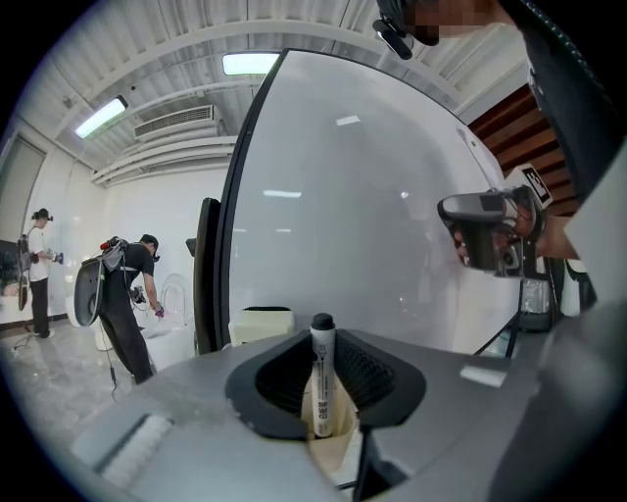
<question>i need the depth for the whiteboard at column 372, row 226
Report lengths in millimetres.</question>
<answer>200</answer>
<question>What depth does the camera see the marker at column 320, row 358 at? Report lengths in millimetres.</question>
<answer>95</answer>
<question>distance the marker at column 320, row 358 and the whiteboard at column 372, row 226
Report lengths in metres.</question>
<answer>0.173</answer>
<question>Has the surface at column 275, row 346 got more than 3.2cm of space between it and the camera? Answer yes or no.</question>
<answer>Yes.</answer>
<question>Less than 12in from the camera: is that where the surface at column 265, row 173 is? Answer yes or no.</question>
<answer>Yes.</answer>
